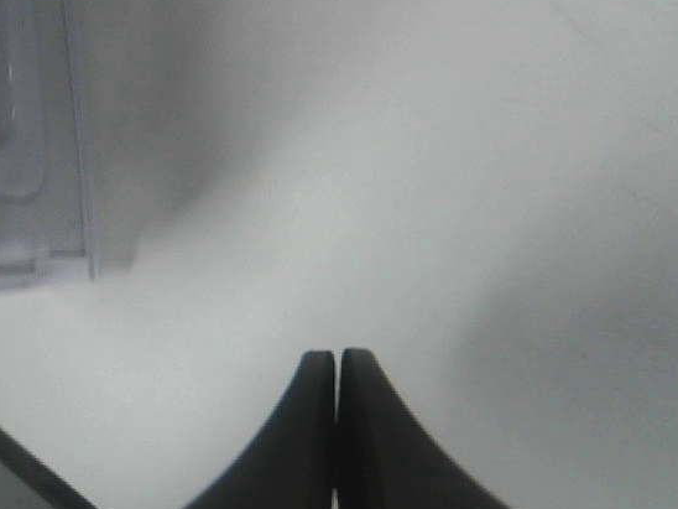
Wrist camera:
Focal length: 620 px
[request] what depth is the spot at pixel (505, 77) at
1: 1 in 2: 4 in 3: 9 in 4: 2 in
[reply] 3
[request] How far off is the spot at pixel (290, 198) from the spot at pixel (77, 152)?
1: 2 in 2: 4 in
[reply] 2
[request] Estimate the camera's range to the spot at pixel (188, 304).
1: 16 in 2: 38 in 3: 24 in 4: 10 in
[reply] 4
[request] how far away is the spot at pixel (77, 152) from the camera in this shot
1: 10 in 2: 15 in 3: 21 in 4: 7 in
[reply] 1
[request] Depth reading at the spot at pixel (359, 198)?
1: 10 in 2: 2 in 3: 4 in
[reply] 1
